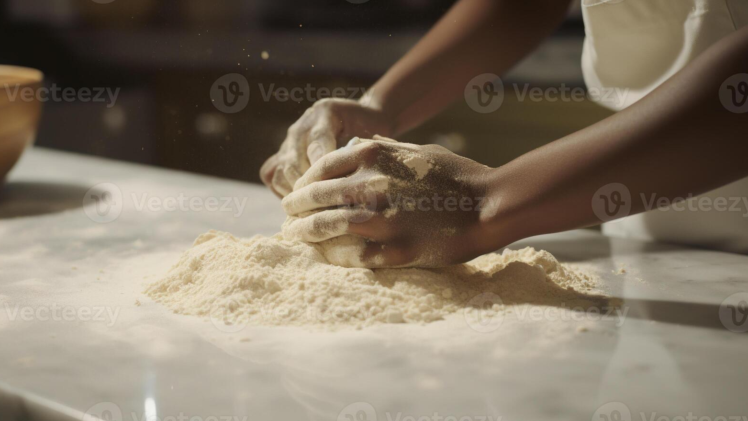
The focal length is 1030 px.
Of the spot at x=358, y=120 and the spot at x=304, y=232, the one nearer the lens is the spot at x=304, y=232.
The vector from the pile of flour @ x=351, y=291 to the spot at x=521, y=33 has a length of 36.2 cm.
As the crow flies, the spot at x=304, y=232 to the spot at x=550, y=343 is 18.5 cm.
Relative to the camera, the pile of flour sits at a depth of 67.7 cm.
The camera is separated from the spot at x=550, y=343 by 63.4 cm.
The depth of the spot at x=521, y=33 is 92.2 cm.
